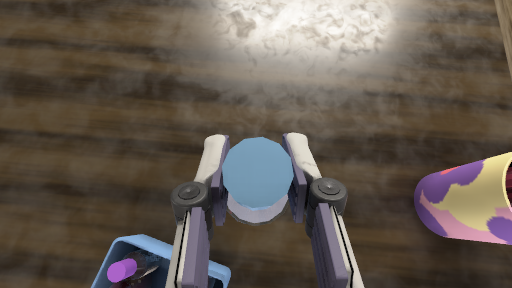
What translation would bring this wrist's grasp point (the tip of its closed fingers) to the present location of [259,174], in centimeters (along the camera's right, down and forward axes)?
(0.1, 0.1, -2.8)

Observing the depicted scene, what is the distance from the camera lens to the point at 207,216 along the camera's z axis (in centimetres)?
10.3

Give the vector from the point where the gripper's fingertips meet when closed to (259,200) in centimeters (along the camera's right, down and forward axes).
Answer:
(0.1, 1.1, -3.1)

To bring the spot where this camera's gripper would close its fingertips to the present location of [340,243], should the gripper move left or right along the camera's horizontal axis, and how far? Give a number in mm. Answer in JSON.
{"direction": "right", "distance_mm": 27}

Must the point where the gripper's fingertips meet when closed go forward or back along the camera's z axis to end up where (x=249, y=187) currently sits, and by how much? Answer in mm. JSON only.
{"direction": "back", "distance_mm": 29}

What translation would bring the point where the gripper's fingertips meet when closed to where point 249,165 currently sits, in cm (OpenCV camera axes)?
(-0.3, -0.3, -2.7)

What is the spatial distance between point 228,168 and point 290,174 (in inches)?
1.05

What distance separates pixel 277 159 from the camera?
0.110 meters

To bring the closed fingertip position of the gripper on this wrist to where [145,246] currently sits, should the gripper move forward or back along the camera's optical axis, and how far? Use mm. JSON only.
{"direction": "forward", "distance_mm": 175}

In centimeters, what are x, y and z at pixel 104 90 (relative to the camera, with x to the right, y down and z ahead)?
(-26.6, -9.4, 44.6)

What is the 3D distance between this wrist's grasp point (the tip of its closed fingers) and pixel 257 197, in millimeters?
32

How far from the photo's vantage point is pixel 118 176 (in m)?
0.403

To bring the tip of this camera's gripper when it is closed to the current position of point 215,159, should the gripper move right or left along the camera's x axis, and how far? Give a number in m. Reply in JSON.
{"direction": "left", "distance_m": 0.020}

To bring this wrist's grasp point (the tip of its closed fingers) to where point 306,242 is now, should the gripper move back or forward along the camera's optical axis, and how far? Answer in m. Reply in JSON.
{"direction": "forward", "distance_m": 0.244}

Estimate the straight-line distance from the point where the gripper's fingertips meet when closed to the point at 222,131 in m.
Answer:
0.299

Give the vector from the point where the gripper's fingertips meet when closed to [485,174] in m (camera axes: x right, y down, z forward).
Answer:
(0.256, 0.022, 0.147)

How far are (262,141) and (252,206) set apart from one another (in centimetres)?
2.8

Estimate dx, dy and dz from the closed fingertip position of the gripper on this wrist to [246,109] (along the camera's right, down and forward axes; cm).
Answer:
(-1.7, -7.2, 30.4)

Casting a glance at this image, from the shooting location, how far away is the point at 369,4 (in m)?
0.510

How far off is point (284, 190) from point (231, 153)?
28 mm
